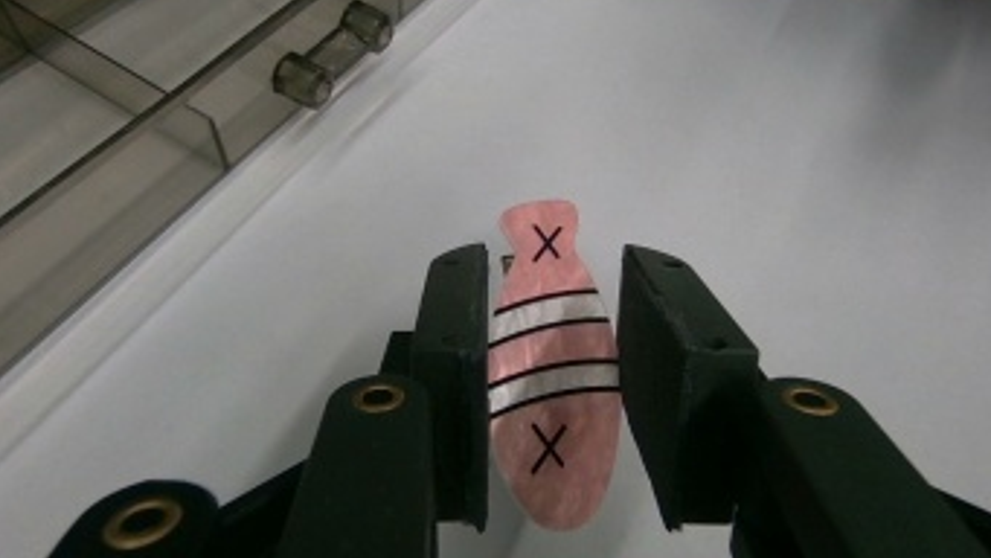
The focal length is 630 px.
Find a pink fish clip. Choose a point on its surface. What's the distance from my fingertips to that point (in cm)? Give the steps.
Where the fingertips would meet: pixel (553, 300), depth ≈ 11.4 cm
Pink fish clip: pixel (553, 370), depth ≈ 9.8 cm
Ahead = object depth − fingertip depth = 9.8 − 11.4 = -1.6 cm
Right of the fingertips ≈ -0.1 cm
Down from the fingertips ≈ 1.0 cm
Straight-line distance = √(ahead² + right² + down²) = √((-1.6)² + (-0.1)² + 1.0²) = 1.9 cm
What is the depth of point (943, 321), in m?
0.153
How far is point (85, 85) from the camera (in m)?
0.159
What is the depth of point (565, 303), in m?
0.101
